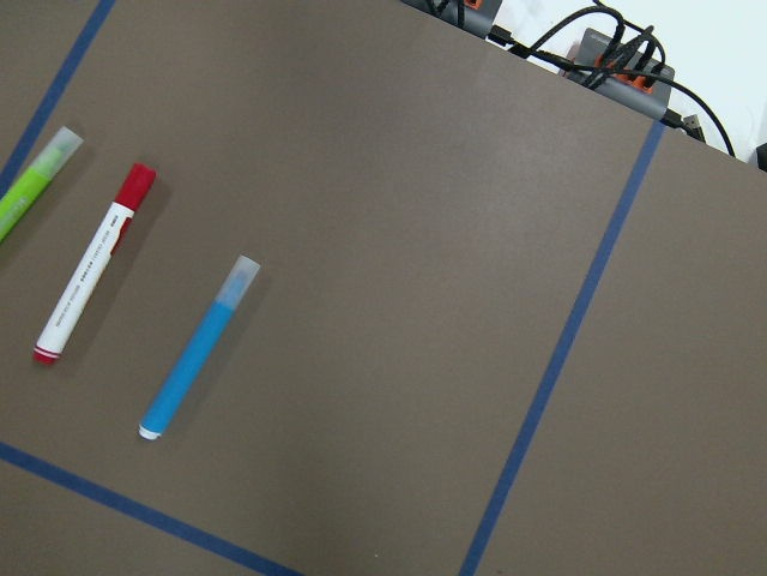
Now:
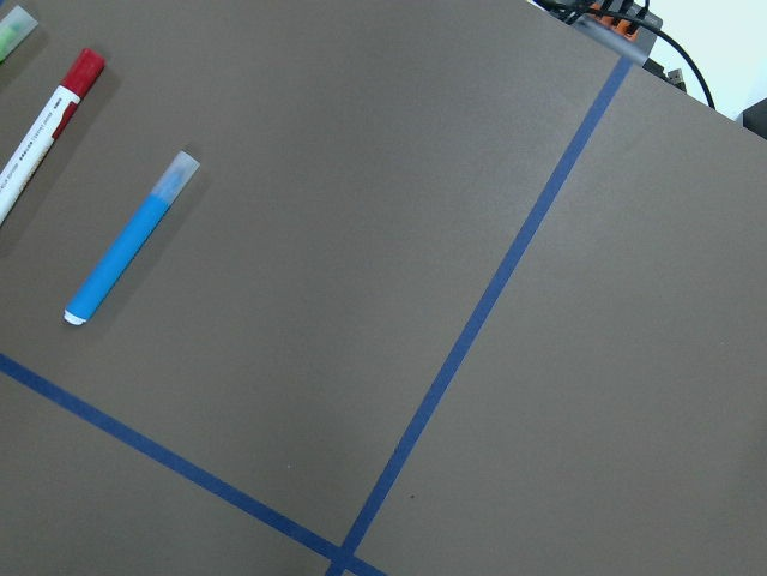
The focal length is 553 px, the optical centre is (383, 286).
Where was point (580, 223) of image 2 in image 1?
[633, 286]
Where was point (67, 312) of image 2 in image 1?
[142, 427]
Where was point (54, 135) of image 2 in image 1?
[112, 251]
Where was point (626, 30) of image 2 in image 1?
[643, 84]
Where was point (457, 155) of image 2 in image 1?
[508, 231]
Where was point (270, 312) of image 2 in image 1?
[343, 405]
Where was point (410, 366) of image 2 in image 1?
[486, 444]
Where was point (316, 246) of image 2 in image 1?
[382, 334]
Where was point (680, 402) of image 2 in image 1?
[747, 451]
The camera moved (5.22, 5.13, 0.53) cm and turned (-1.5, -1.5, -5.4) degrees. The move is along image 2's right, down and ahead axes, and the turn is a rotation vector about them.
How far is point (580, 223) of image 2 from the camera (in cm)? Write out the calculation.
Match in image 1: (633, 286)
Lens distortion: small
Without the rotation = (633, 286) rotated by (1.5, 1.5, 5.4) degrees = (650, 296)
Shift in y = 296 - 223 = 73 px
Pixels from centre = 296 - 286 = 10 px
Depth = (focal length * move down - pixels from centre * move ahead) / shift = (553 * 5.13 - 10 * 0.53) / 73 = (2836.89 - 5.3) / 73 = 2831.59 / 73 = 38.8 cm
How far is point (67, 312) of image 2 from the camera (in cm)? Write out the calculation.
Match in image 1: (142, 427)
Lens distortion: small
Without the rotation = (142, 427) rotated by (1.5, 1.5, 5.4) degrees = (149, 388)
Shift in x = 149 - 67 = 82 px
Pixels from centre = 149 - 383 = -234 px
Depth = (focal length * move right - pixels from centre * move ahead) / shift = (553 * 5.22 - (-234) * 0.53) / 82 = (2886.66 - (-124.02)) / 82 = 3010.68 / 82 = 36.7 cm
